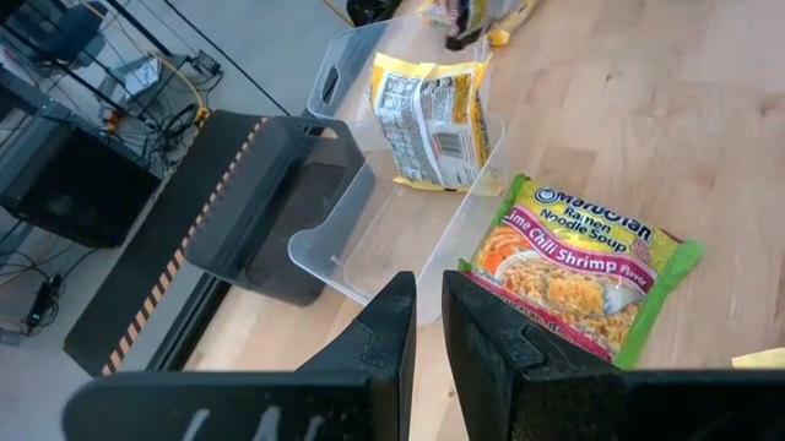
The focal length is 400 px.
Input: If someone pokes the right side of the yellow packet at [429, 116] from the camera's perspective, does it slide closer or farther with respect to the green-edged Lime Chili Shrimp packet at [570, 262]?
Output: Farther
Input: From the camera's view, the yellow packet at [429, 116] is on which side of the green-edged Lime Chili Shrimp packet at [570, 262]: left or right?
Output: Left
